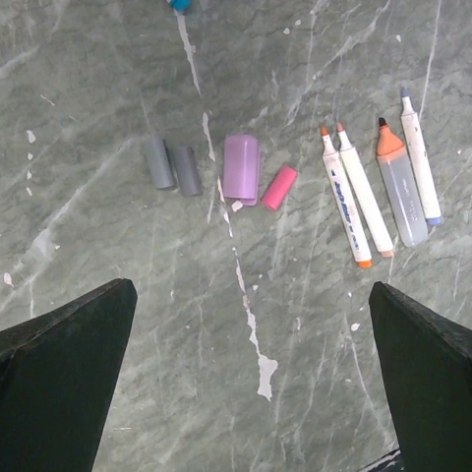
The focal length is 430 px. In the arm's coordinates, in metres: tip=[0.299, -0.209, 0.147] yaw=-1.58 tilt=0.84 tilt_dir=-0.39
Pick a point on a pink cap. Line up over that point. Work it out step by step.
Pink cap: at (283, 182)
Spot straight below the gripper: (176, 240)
Gap right in the picture: about 0.072 m
Gap up in the picture: about 0.039 m
Picture right, in the arm's axes = (cos(yaw), sin(yaw)) = (cos(-1.58), sin(-1.58)) = (-0.009, -1.000)
Picture up, in the arm's axes = (-sin(yaw), cos(yaw)) = (1.000, -0.009)
Move = gap right * picture right + gap up * picture up = 0.072 * (-0.009, -1.000) + 0.039 * (1.000, -0.009) = (0.038, -0.072) m
Target = tip + move = (0.299, -0.209) + (0.038, -0.072) = (0.337, -0.281) m
Length of the move = sqrt(0.038^2 + (-0.072)^2) = 0.081 m
Lined up already (within 0.02 m)? 0.081 >= 0.02, so no
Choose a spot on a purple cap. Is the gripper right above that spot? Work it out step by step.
Purple cap: at (243, 166)
Spot straight below the gripper: (176, 240)
Gap right in the picture: about 0.039 m
Gap up in the picture: about 0.048 m
Picture right, in the arm's axes = (cos(yaw), sin(yaw)) = (cos(-1.58), sin(-1.58)) = (-0.009, -1.000)
Picture up, in the arm's axes = (-sin(yaw), cos(yaw)) = (1.000, -0.009)
Move = gap right * picture right + gap up * picture up = 0.039 * (-0.009, -1.000) + 0.048 * (1.000, -0.009) = (0.048, -0.039) m
Target = tip + move = (0.299, -0.209) + (0.048, -0.039) = (0.347, -0.248) m
Length of the move = sqrt(0.048^2 + (-0.039)^2) = 0.062 m
Lined up (within 0.02 m)? 0.062 >= 0.02, so no
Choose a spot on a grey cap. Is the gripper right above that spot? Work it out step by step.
Grey cap: at (182, 154)
Spot straight below the gripper: (176, 240)
Gap right in the picture: about 0.002 m
Gap up in the picture: about 0.055 m
Picture right, in the arm's axes = (cos(yaw), sin(yaw)) = (cos(-1.58), sin(-1.58)) = (-0.009, -1.000)
Picture up, in the arm's axes = (-sin(yaw), cos(yaw)) = (1.000, -0.009)
Move = gap right * picture right + gap up * picture up = 0.002 * (-0.009, -1.000) + 0.055 * (1.000, -0.009) = (0.055, -0.002) m
Target = tip + move = (0.299, -0.209) + (0.055, -0.002) = (0.354, -0.211) m
Length of the move = sqrt(0.055^2 + (-0.002)^2) = 0.055 m
Lined up (within 0.02 m)? 0.055 >= 0.02, so no
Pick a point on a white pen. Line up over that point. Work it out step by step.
White pen: at (410, 122)
Spot straight below the gripper: (176, 240)
Gap right in the picture: about 0.177 m
Gap up in the picture: about 0.087 m
Picture right, in the arm's axes = (cos(yaw), sin(yaw)) = (cos(-1.58), sin(-1.58)) = (-0.009, -1.000)
Picture up, in the arm's axes = (-sin(yaw), cos(yaw)) = (1.000, -0.009)
Move = gap right * picture right + gap up * picture up = 0.177 * (-0.009, -1.000) + 0.087 * (1.000, -0.009) = (0.085, -0.178) m
Target = tip + move = (0.299, -0.209) + (0.085, -0.178) = (0.384, -0.387) m
Length of the move = sqrt(0.085^2 + (-0.178)^2) = 0.197 m
Lined up already (within 0.02 m)? 0.197 >= 0.02, so no
